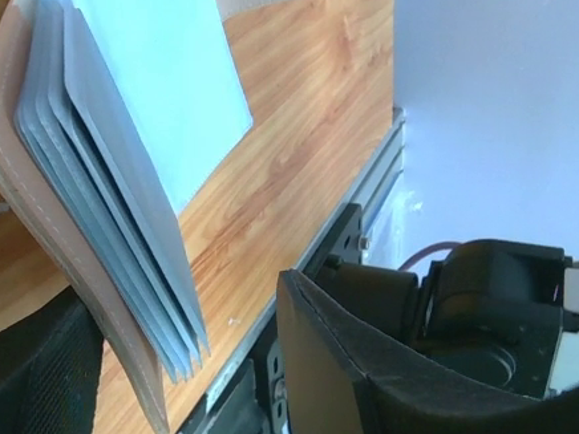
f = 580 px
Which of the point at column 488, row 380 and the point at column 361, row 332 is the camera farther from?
The point at column 488, row 380
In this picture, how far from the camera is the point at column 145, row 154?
Approximately 12.8 cm
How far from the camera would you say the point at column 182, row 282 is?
Approximately 13.7 cm
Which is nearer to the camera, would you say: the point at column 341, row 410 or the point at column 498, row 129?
The point at column 341, row 410
